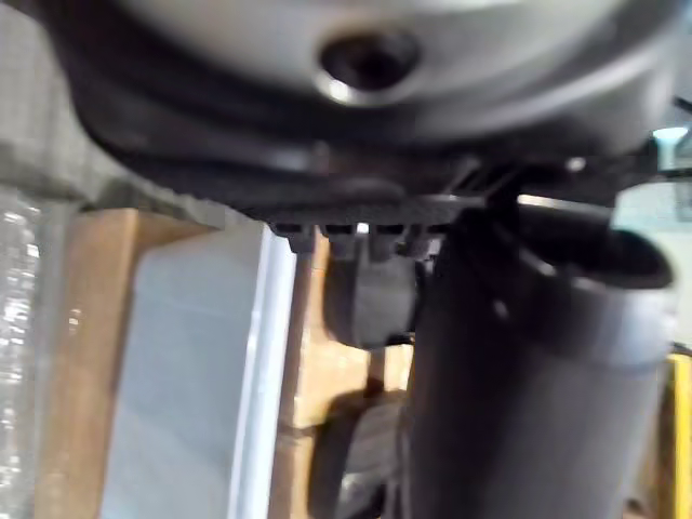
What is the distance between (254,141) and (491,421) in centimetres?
5.8

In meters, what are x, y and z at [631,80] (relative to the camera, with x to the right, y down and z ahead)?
(0.034, -0.024, 0.040)

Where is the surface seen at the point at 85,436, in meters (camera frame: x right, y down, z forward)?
(-0.429, 0.249, 0.496)

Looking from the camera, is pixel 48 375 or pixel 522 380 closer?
pixel 522 380

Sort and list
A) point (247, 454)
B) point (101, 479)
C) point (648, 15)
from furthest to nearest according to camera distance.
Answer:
1. point (101, 479)
2. point (247, 454)
3. point (648, 15)

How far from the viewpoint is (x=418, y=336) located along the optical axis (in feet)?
0.230

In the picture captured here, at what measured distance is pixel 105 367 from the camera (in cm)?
46.4

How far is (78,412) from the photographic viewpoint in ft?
1.639

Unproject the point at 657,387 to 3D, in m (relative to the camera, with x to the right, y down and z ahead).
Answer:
(0.044, 0.017, 0.048)

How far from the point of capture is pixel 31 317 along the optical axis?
53.1 cm

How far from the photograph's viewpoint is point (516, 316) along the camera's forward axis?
4.9cm

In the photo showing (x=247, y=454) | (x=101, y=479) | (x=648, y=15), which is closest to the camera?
(x=648, y=15)

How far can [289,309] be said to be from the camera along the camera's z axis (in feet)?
1.036

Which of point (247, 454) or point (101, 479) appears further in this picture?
point (101, 479)

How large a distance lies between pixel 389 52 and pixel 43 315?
28.06 inches

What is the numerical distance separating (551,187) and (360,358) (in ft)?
1.200

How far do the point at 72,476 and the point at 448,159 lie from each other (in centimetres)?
76.6

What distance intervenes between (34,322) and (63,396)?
135 mm

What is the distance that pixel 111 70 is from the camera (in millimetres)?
41

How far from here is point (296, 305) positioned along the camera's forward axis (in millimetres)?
328

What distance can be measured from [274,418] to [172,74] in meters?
0.328

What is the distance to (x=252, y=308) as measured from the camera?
0.302m
